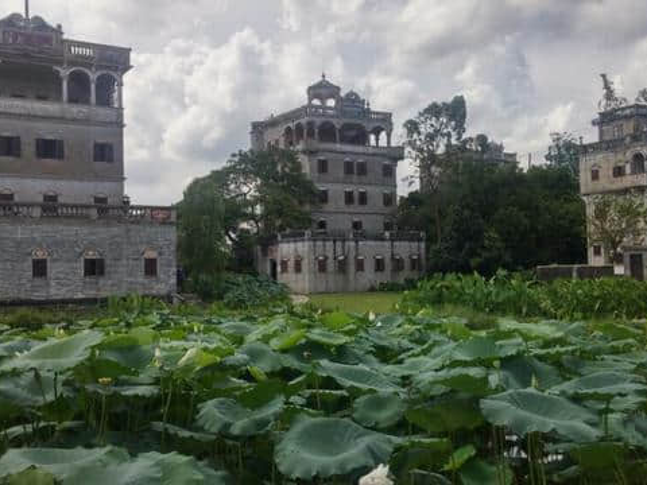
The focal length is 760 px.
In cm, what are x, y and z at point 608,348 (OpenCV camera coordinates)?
(250, 93, 671)

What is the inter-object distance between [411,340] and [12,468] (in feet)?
16.5

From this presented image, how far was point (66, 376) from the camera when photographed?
4.59 metres

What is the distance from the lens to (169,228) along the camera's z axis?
3386 cm

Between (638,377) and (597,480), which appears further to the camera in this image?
(638,377)

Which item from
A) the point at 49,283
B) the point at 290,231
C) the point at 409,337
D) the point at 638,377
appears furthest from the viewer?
the point at 290,231

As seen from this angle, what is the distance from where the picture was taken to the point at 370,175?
55.8m

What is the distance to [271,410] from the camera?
13.3 feet

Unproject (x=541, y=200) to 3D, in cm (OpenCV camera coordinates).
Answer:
(1456, -284, 5105)

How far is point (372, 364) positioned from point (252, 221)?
148 ft

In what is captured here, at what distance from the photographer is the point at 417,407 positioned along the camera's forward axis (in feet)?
13.2

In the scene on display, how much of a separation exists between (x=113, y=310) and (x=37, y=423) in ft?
46.8

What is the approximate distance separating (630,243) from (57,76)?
111ft

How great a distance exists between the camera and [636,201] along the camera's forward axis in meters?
45.9

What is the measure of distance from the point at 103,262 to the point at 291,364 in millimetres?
28718

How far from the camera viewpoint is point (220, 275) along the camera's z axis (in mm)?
36456

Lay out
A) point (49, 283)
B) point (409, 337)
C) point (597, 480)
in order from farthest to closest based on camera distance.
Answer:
point (49, 283) > point (409, 337) > point (597, 480)

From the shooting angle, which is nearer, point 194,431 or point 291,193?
point 194,431

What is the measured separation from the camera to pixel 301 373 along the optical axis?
567 cm

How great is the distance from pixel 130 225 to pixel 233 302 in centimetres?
837

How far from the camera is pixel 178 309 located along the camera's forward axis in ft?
56.8

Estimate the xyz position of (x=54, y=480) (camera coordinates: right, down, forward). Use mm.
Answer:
(-1003, 888, 2818)

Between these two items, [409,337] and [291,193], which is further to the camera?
[291,193]
